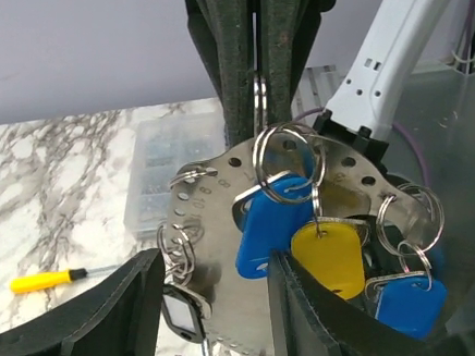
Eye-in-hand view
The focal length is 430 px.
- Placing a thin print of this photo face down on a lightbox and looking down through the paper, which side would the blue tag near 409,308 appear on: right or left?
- left
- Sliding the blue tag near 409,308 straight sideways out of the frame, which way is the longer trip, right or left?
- left
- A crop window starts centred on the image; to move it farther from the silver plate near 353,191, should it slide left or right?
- left
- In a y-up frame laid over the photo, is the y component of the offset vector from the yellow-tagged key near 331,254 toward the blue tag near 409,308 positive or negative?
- negative
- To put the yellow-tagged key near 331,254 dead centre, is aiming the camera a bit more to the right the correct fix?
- yes
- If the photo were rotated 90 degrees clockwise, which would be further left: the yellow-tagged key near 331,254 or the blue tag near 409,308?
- the blue tag
